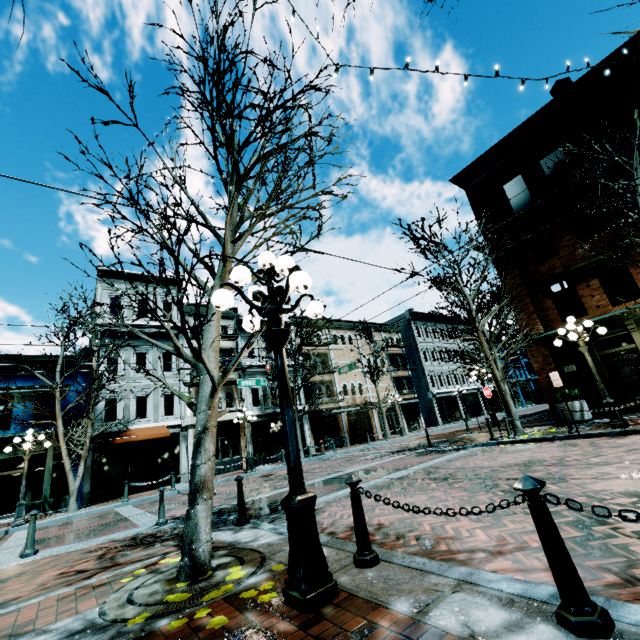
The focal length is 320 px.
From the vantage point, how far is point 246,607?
3082 mm

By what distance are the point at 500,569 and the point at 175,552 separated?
4.79 meters

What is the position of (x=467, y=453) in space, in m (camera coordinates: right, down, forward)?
(5.26, 4.77, 11.42)

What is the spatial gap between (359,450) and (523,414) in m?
18.2

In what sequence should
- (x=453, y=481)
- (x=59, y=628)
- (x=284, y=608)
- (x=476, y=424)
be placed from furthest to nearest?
1. (x=476, y=424)
2. (x=453, y=481)
3. (x=59, y=628)
4. (x=284, y=608)

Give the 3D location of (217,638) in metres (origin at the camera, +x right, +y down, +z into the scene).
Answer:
(-0.85, 2.65, 2.66)

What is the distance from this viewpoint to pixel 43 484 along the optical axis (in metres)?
16.3

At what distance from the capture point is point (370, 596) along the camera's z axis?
110 inches

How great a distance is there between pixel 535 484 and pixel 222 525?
21.3 feet

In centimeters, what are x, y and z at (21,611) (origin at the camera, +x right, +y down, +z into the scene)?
(-372, 363, 399)

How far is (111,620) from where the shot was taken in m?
3.21

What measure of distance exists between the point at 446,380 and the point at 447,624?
39648 millimetres

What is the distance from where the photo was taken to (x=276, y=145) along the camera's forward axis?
6.47 m

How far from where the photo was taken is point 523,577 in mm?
2949

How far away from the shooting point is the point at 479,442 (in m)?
13.6

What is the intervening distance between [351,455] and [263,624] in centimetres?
1762

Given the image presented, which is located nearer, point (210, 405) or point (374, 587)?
point (374, 587)

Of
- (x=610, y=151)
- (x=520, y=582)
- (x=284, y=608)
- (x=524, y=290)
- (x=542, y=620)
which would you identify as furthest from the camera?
(x=524, y=290)

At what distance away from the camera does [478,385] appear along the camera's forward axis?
140 ft

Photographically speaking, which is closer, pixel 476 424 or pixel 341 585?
pixel 341 585

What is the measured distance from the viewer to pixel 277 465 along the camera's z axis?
19.9 m

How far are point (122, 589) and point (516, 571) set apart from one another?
14.9 ft

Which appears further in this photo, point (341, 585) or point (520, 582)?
point (341, 585)
